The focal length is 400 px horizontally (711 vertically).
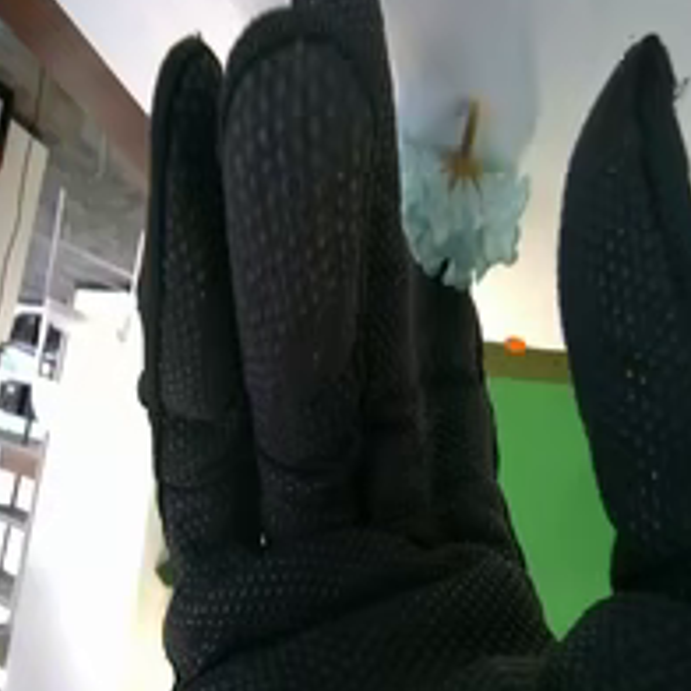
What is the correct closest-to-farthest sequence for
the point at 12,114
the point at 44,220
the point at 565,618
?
the point at 565,618 → the point at 12,114 → the point at 44,220

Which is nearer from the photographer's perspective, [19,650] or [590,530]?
[590,530]

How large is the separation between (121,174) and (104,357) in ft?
3.858

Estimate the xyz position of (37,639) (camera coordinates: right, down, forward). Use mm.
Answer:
(-2018, 1083, 2594)

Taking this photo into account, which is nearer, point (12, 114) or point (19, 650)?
point (12, 114)

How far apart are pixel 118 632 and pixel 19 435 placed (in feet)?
7.020

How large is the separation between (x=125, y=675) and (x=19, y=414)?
2296 mm

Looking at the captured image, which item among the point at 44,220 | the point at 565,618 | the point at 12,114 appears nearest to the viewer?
the point at 565,618

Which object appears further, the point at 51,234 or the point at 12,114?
the point at 51,234

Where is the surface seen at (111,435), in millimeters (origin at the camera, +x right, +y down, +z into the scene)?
(-1581, 341, 2675)

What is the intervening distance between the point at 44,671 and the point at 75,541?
47.1cm

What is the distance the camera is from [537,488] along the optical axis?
39.72 inches

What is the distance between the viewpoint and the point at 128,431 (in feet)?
8.648

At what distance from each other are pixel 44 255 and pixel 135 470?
0.906 meters

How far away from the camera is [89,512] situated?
8.625ft

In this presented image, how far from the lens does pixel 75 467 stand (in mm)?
2734

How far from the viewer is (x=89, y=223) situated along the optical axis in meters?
2.218

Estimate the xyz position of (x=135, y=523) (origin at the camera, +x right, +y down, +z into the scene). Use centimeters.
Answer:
(-132.2, 63.1, 250.4)

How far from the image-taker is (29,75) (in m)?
1.597

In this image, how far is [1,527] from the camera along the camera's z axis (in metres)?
3.666

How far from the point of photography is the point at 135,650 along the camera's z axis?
2.427m

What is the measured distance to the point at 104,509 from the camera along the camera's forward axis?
259.9 centimetres

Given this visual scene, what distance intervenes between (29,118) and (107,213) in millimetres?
452
